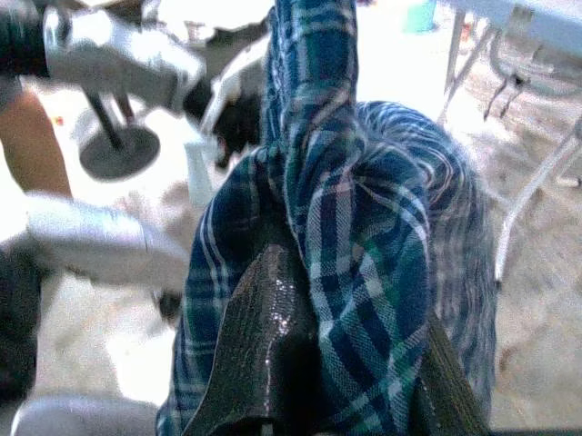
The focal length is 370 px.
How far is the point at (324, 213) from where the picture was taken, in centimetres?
Approximately 6.7 centimetres.
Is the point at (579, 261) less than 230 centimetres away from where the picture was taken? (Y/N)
Y.
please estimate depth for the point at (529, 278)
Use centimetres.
Approximately 102.6 centimetres.
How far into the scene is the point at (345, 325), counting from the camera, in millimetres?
Approximately 59 millimetres.
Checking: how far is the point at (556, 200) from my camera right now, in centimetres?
Approximately 118.8 centimetres.
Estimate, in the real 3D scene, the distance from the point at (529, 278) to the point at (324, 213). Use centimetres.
Approximately 118.0 centimetres.
